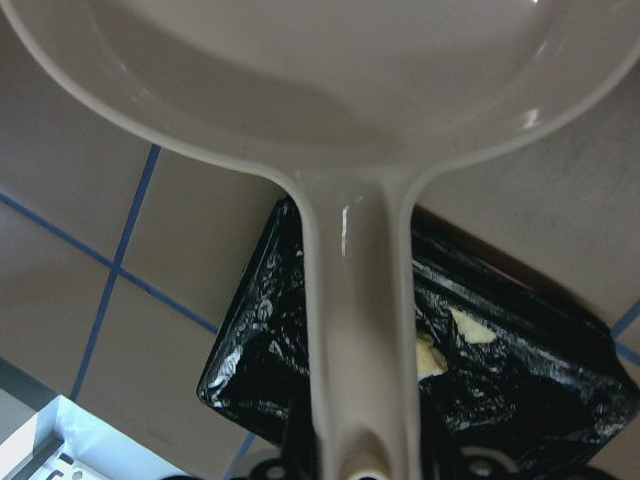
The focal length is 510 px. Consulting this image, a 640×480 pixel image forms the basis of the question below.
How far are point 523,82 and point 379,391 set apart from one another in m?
0.131

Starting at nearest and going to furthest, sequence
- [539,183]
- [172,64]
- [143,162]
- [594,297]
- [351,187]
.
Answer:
[351,187]
[172,64]
[539,183]
[594,297]
[143,162]

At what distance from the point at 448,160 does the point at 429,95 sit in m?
0.055

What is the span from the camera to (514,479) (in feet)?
0.336

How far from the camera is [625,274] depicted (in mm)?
406

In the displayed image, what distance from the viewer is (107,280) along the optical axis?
2.032ft

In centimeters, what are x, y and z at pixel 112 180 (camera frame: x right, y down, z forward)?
(-22.1, -6.4, 55.0)

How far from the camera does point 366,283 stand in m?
0.137

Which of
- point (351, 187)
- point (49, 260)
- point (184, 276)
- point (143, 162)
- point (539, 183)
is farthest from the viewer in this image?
point (49, 260)

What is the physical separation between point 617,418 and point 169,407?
0.526 meters

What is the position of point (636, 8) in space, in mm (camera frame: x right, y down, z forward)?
(106, -78, 170)

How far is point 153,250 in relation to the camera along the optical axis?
0.573 metres

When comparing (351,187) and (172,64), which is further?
(172,64)

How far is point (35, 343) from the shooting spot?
71.0cm

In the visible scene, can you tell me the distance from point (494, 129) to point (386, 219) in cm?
6.5

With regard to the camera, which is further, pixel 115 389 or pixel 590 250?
pixel 115 389

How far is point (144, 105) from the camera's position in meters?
0.178

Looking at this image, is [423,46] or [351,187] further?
[423,46]

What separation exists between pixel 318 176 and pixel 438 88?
0.275 feet

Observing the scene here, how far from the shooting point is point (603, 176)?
0.376 metres

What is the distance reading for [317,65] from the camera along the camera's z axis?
0.201 meters

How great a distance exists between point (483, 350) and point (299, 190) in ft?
1.090

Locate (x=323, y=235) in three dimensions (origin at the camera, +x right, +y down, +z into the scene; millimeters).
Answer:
(1, -1, 141)
